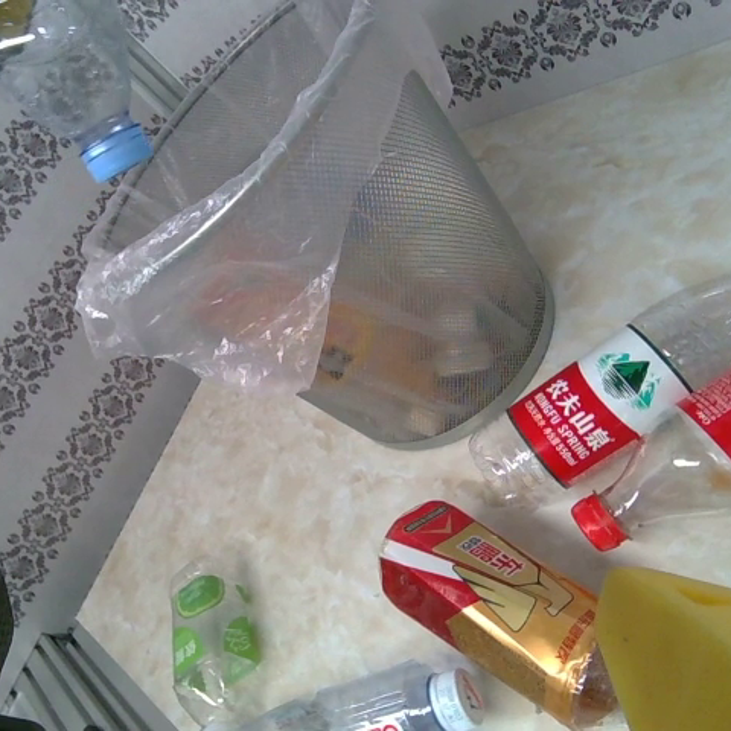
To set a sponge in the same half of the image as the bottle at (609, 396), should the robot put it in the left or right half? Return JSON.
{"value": "right"}

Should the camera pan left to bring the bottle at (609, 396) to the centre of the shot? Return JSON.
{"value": "no"}

